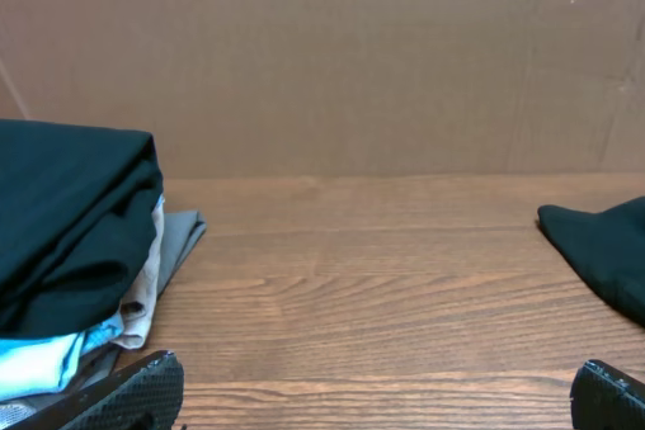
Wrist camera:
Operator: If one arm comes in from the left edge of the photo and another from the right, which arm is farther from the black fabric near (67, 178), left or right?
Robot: right
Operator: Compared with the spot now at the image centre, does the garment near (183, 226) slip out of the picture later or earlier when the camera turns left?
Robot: later
